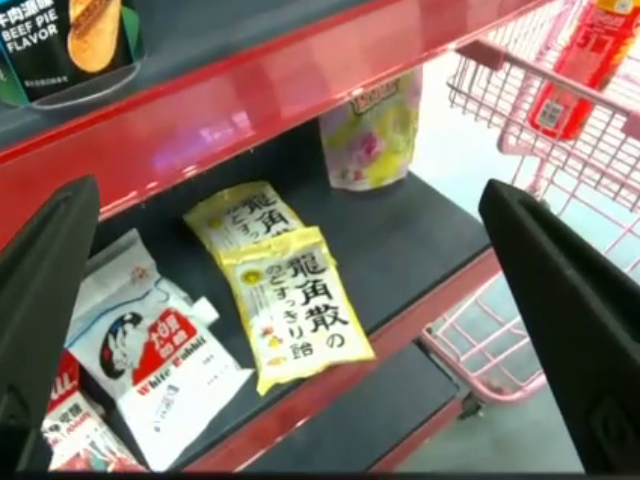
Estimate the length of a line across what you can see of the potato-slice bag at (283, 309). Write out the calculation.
True size: about 12.4 cm
Opposite edges: (243, 323), (342, 290)
Size in the image = sqrt((342 - 243)^2 + (323 - 290)^2) = 104 px
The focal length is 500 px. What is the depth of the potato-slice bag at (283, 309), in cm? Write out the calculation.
Depth = focal length * true size / size in the image = 500 * 12.4 / 104 = 59.6 cm
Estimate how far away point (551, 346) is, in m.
0.10
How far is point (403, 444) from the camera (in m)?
0.88
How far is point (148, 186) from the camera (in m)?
0.21
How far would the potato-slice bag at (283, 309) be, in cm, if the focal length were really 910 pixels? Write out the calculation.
Depth = focal length * true size / size in the image = 910 * 12.4 / 104 = 108.5 cm
